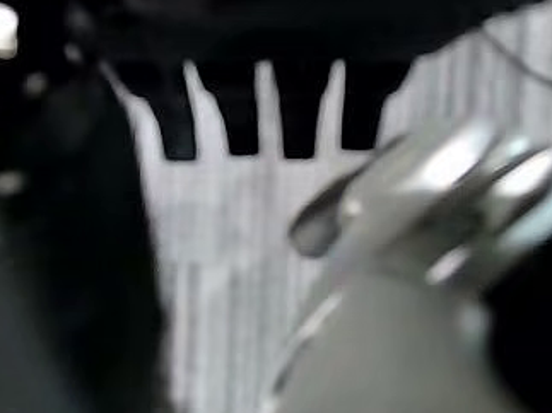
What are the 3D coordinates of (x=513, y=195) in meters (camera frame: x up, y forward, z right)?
(0.006, 0.281, 0.131)

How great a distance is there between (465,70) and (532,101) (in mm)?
84

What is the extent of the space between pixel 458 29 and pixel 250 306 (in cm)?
53.9

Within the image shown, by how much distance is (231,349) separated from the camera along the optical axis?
0.598 metres

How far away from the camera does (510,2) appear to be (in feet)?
0.233

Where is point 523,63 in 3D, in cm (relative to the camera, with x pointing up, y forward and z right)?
(16.1, 56.5, 27.8)

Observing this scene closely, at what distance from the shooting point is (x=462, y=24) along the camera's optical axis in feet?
0.234

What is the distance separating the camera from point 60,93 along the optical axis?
0.129 metres

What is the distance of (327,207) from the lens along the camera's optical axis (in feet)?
1.767

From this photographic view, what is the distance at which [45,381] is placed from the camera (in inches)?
6.27

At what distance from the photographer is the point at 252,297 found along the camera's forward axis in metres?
0.590

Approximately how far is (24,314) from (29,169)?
1.68 inches

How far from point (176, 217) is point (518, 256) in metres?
0.428

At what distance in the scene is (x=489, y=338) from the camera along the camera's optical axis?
198 millimetres

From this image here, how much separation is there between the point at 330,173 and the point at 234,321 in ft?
0.660

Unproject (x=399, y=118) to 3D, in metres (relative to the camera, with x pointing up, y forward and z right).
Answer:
(0.098, 0.566, 0.137)

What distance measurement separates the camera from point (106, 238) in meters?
0.156

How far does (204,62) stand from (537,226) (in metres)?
0.209
